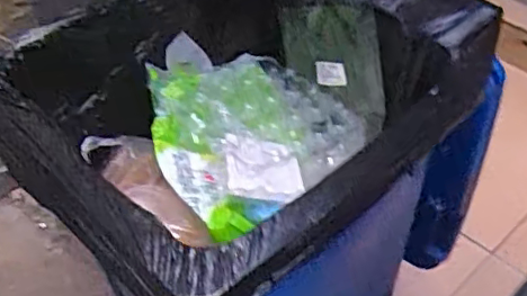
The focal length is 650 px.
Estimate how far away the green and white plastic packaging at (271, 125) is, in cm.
88.3
